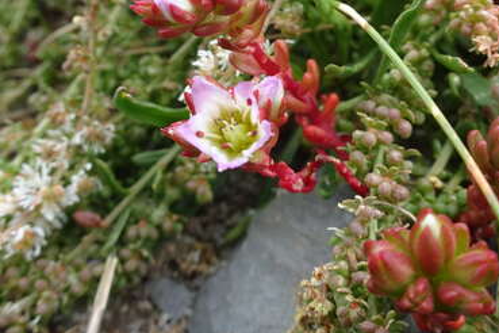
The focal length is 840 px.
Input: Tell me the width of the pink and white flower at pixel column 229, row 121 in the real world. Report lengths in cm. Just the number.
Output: 1.4
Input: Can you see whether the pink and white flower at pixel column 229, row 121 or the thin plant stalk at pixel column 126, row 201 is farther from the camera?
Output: thin plant stalk
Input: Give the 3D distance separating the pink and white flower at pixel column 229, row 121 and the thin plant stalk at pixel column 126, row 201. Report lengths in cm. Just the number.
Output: 3.2
